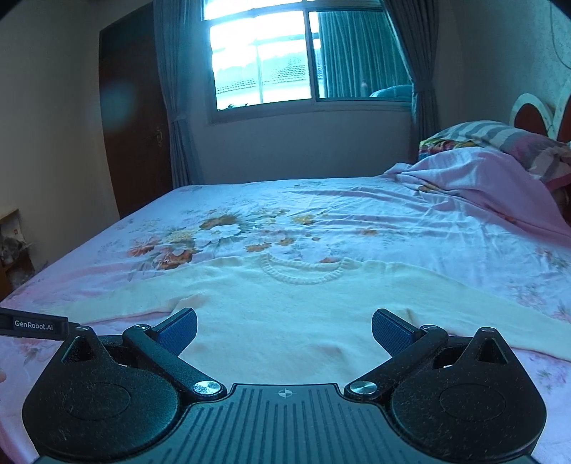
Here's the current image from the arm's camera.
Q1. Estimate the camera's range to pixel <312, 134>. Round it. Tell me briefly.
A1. Close to 188 centimeters.

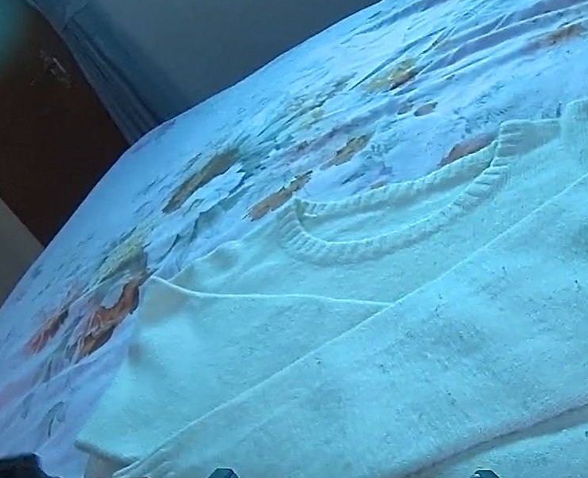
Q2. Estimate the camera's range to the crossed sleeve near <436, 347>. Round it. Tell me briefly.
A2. Close to 23 centimeters.

